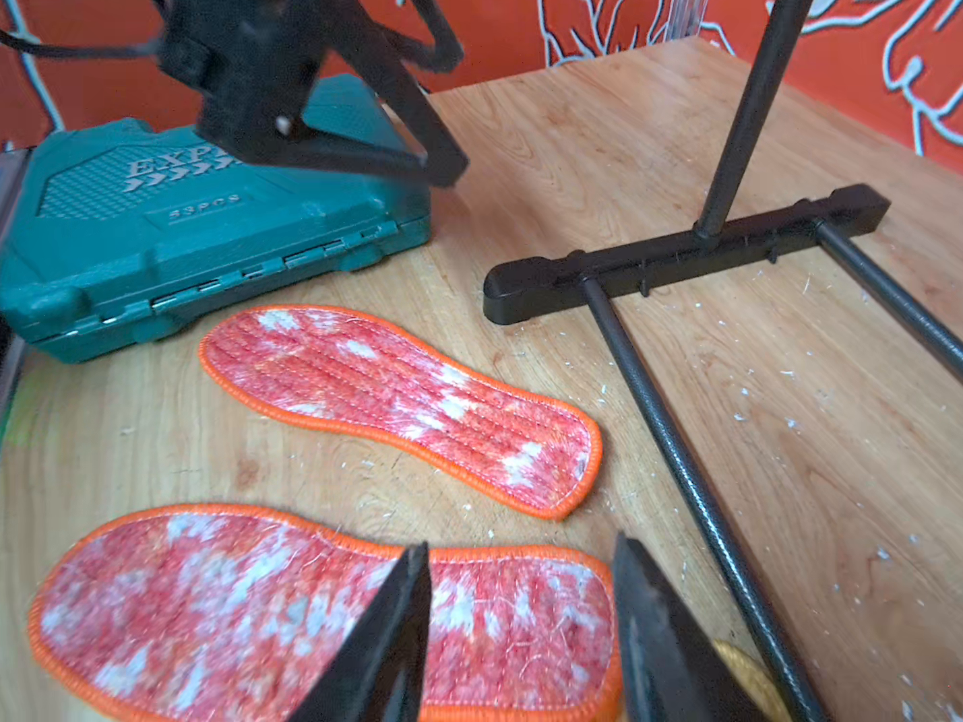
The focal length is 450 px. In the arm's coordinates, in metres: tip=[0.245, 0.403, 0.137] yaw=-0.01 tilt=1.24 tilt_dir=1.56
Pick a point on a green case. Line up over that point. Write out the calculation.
Green case: at (205, 222)
Going straight down, the gripper lands at: (518, 668)
Offset right in the picture ≈ -0.194 m
Offset up in the picture ≈ 0.193 m
Picture right, in the arm's axes = (cos(yaw), sin(yaw)) = (cos(-0.01), sin(-0.01)) = (1.000, -0.010)
Picture up, in the arm's axes = (-sin(yaw), cos(yaw)) = (0.010, 1.000)
Move = offset right × picture right + offset up × picture up = -0.194 × (1.000, -0.010) + 0.193 × (0.010, 1.000) = (-0.192, 0.195) m
Goal = tip + move = (0.245, 0.403) + (-0.192, 0.195) = (0.053, 0.598) m
Length of the move = √((-0.192)² + 0.195²) = 0.274 m
Already lined up (within 0.02 m)? 0.274 ≥ 0.02, so no
